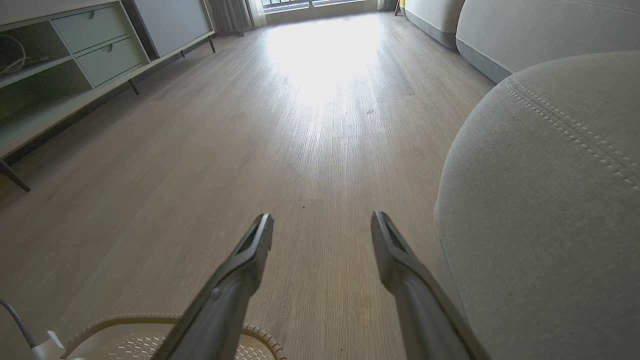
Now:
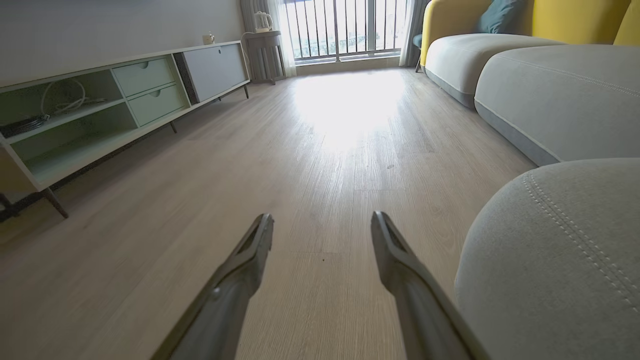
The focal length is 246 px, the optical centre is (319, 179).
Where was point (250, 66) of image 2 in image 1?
[214, 16]
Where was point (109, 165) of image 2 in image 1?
[69, 134]
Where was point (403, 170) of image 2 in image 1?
[382, 114]
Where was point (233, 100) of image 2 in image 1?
[198, 56]
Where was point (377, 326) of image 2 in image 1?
[358, 260]
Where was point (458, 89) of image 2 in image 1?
[438, 28]
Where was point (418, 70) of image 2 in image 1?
[397, 13]
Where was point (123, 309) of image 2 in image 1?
[99, 271]
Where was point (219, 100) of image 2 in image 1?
[182, 56]
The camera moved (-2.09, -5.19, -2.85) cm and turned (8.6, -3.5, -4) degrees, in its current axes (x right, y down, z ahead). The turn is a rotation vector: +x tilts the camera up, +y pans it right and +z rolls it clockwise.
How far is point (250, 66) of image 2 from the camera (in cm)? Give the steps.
Match in image 1: (214, 16)
Lens distortion: small
Without the rotation = (214, 16) rotated by (-8.6, 3.5, 4) degrees = (248, 62)
Disparity in y = 62 - 66 = -4 px, too small to triangulate
Estimated depth ≈ 309.7 cm
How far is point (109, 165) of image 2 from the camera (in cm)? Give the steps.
Match in image 1: (69, 134)
Lens distortion: too large to triangulate
Estimated depth ≈ 139.4 cm
